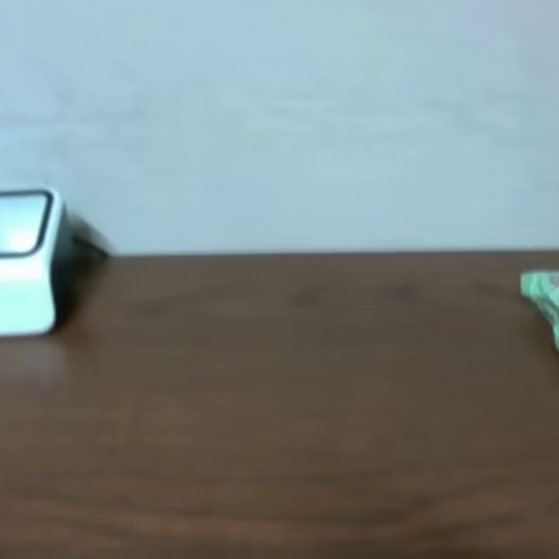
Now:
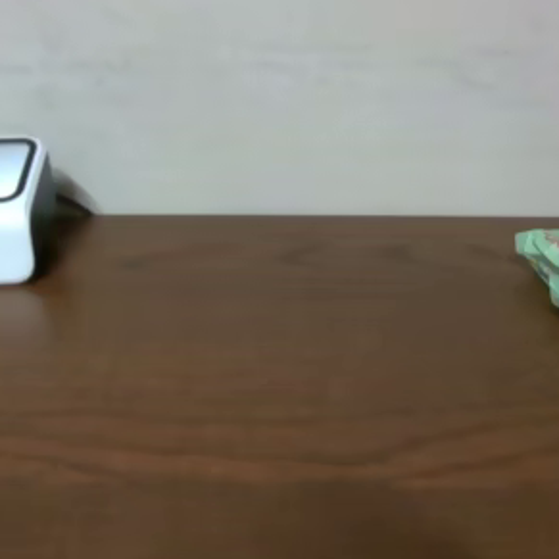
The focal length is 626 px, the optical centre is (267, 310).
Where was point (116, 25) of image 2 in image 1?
[127, 77]
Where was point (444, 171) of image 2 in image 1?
[451, 208]
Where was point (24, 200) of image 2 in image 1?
[43, 254]
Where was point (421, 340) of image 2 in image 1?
[431, 390]
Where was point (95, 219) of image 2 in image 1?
[111, 261]
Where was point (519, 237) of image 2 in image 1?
[525, 278]
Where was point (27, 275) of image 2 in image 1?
[49, 326]
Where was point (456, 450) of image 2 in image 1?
[466, 508]
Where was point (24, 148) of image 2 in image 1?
[41, 200]
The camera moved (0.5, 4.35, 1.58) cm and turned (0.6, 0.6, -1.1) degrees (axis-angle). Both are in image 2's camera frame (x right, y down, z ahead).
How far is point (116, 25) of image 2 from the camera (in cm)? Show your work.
Match in image 1: (127, 77)
Lens distortion: small
Without the rotation = (127, 77) rotated by (-0.6, -0.6, 1.1) degrees = (125, 81)
Parallax in y = 81 − 25 = 56 px
Pixels from centre = 81 − 310 = -229 px
Depth = (focal length × move down − pixels from centre × move ahead) ÷ parallax = (626 × 4.35 − (-229) × 1.58) ÷ 56 = (2723.1 − (-361.82)) ÷ 56 = 3084.92 ÷ 56 = 55.1 cm
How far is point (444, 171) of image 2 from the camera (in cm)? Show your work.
Match in image 1: (451, 208)
Lens distortion: small
Without the rotation = (451, 208) rotated by (-0.6, -0.6, 1.1) degrees = (445, 218)
Parallax in y = 218 − 171 = 47 px
Pixels from centre = 218 − 310 = -92 px
Depth = (focal length × move down − pixels from centre × move ahead) ÷ parallax = (626 × 4.35 − (-92) × 1.58) ÷ 47 = (2723.1 − (-145.36)) ÷ 47 = 2868.46 ÷ 47 = 61.0 cm
